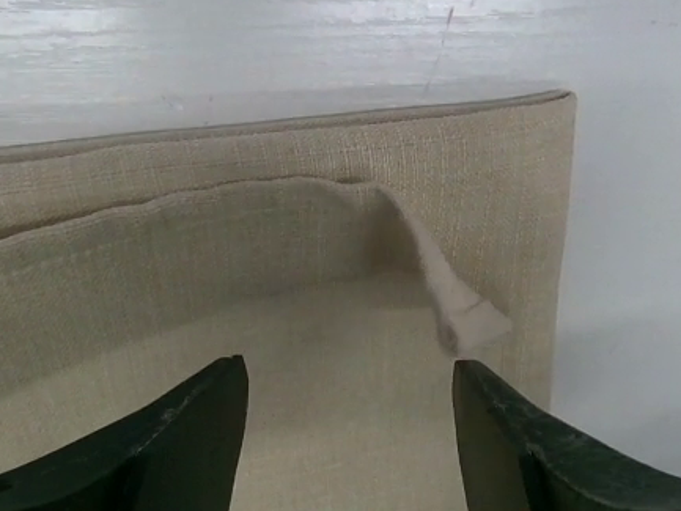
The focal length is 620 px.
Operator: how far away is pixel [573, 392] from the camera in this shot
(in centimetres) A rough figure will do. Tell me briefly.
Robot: The camera sees pixel [573, 392] at a depth of 23 cm.
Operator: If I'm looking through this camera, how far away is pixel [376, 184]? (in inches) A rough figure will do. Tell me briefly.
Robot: Pixel [376, 184] lies at roughly 7 in from the camera.
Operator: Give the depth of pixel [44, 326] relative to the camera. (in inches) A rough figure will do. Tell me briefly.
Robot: In this image, the depth of pixel [44, 326] is roughly 7 in.
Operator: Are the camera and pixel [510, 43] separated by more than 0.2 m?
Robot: no
